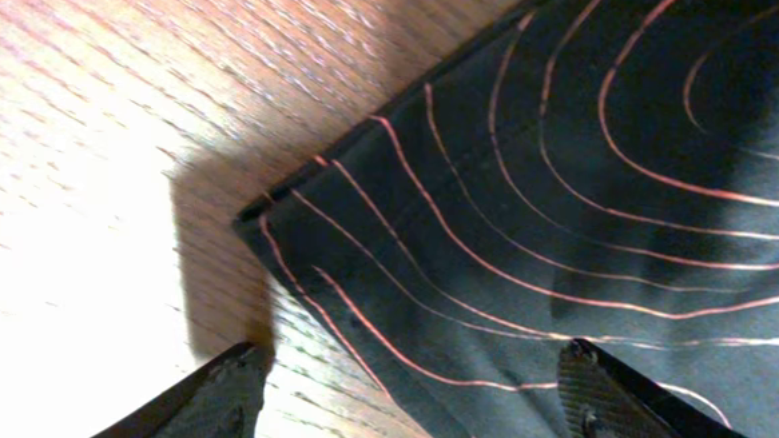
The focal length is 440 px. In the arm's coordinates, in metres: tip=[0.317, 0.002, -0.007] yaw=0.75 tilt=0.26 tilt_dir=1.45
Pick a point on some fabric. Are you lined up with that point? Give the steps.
Fabric: at (577, 194)
Where the gripper would land: (401, 345)
Gap right in the image ≈ 0.040 m
Gap up in the image ≈ 0.035 m
Image right, in the arm's axes = (cos(yaw), sin(yaw)) = (cos(0.75), sin(0.75)) = (0.732, 0.682)
Image up, in the arm's axes = (-sin(yaw), cos(yaw)) = (-0.682, 0.732)
Move = gap right × image right + gap up × image up = 0.040 × (0.732, 0.682) + 0.035 × (-0.682, 0.732) = (0.005, 0.053) m
Goal = tip + move = (0.317, 0.002) + (0.005, 0.053) = (0.322, 0.055) m
Length of the move = √(0.005² + 0.053²) = 0.053 m
Lined up (within 0.02 m)? 0.053 ≥ 0.02, so no
